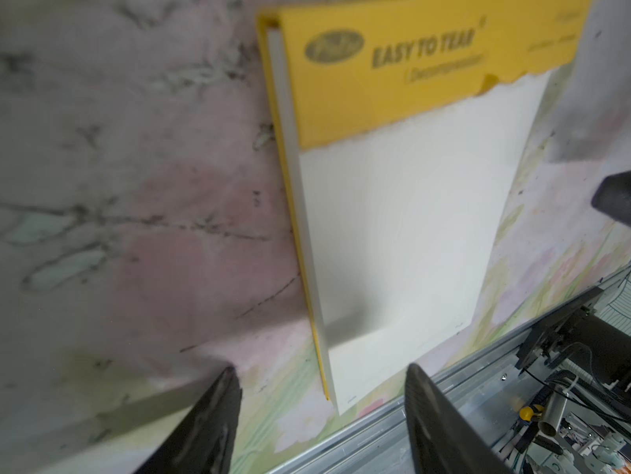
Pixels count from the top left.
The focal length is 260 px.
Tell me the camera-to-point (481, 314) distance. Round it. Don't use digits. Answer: twenty centimetres
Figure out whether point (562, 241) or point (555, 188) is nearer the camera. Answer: point (555, 188)
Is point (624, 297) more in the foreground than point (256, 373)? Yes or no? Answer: no
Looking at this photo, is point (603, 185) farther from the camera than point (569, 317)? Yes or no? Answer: no
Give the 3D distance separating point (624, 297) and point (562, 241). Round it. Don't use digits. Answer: fifty-three centimetres
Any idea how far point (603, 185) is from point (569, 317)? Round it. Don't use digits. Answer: thirty centimetres
